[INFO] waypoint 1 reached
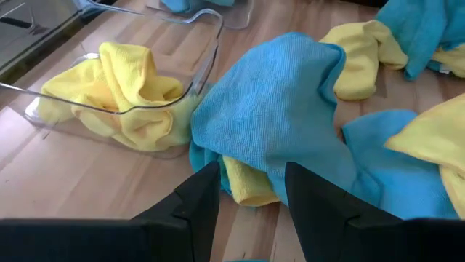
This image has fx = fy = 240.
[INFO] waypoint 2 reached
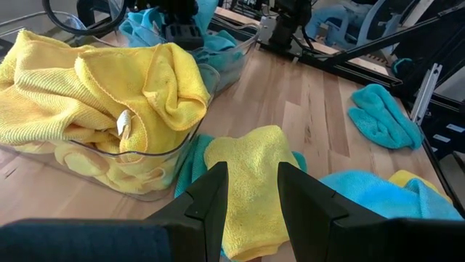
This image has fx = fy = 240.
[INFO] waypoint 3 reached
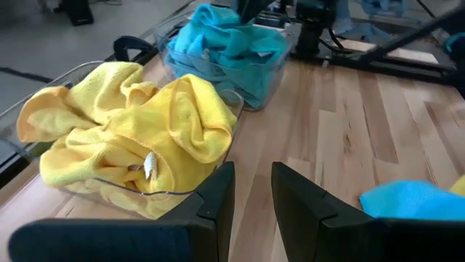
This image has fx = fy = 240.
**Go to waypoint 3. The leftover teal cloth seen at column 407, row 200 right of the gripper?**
yes

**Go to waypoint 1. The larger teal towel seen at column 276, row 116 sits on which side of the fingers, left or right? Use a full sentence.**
To bring the tool in line with the larger teal towel seen at column 276, row 116, nudge it right.

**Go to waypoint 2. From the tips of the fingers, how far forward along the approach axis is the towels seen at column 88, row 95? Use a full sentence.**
For the fingertips to be even with the towels seen at column 88, row 95, the arm must advance 120 millimetres.

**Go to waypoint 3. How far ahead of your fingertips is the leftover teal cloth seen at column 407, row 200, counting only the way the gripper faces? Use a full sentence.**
Looking down the gripper's axis, the fingertips are behind the leftover teal cloth seen at column 407, row 200 by 162 millimetres.

